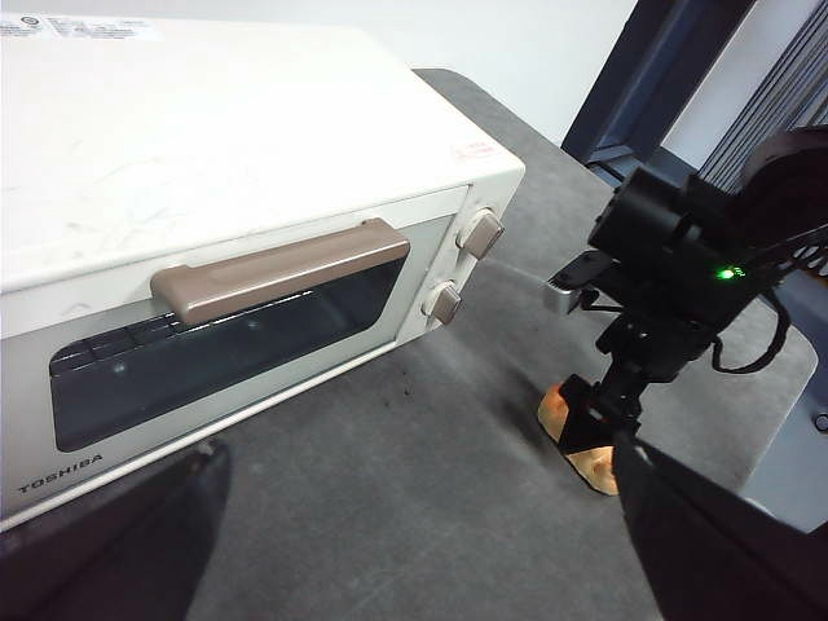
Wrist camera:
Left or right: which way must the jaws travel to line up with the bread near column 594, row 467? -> Right
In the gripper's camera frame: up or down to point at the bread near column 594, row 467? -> Down
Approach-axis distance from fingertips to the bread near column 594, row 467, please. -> 0.313 meters
